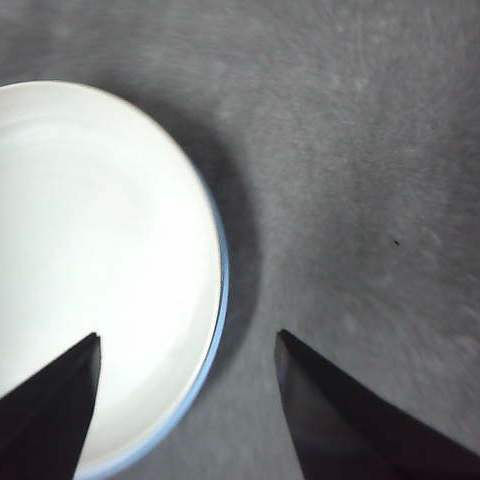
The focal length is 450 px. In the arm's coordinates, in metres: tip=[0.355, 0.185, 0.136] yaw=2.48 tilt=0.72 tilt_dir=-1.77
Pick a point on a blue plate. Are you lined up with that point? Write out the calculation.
Blue plate: pixel (219, 291)
Going straight down, the gripper lands at: (264, 354)
Offset right in the picture ≈ -0.012 m
Offset up in the picture ≈ 0.026 m
Picture right, in the arm's axes = (cos(yaw), sin(yaw)) = (cos(2.48), sin(2.48)) = (-0.789, 0.614)
Picture up, in the arm's axes = (-sin(yaw), cos(yaw)) = (-0.614, -0.789)
Move = offset right × picture right + offset up × picture up = -0.012 × (-0.789, 0.614) + 0.026 × (-0.614, -0.789) = (-0.006, -0.028) m
New position = tip + move = (0.355, 0.185) + (-0.006, -0.028) = (0.349, 0.157) m
Length of the move = √((-0.006)² + (-0.028)²) = 0.029 m
Lined up (within 0.02 m)? 0.029 ≥ 0.02, so no
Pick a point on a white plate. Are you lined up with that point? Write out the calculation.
White plate: pixel (38, 270)
Going straight down, the gripper lands at: (264, 354)
Offset right in the picture ≈ -0.122 m
Offset up in the picture ≈ 0.044 m
Picture right, in the arm's axes = (cos(yaw), sin(yaw)) = (cos(2.48), sin(2.48)) = (-0.789, 0.614)
Picture up, in the arm's axes = (-sin(yaw), cos(yaw)) = (-0.614, -0.789)
Move = offset right × picture right + offset up × picture up = -0.122 × (-0.789, 0.614) + 0.044 × (-0.614, -0.789) = (0.069, -0.110) m
New position = tip + move = (0.355, 0.185) + (0.069, -0.110) = (0.424, 0.075) m
Length of the move = √(0.069² + (-0.110)²) = 0.130 m
Lined up (within 0.02 m)? 0.130 ≥ 0.02, so no
